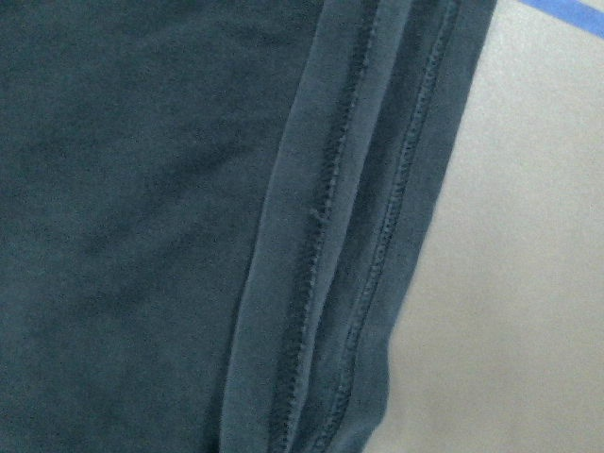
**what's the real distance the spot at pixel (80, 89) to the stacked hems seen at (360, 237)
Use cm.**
10.9 cm

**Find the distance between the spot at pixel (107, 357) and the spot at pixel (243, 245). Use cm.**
5.9 cm

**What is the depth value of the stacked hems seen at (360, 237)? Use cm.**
15.5 cm

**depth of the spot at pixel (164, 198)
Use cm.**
15.0 cm

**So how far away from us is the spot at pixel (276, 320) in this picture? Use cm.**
14.8 cm

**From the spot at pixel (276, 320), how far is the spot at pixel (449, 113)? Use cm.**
9.9 cm

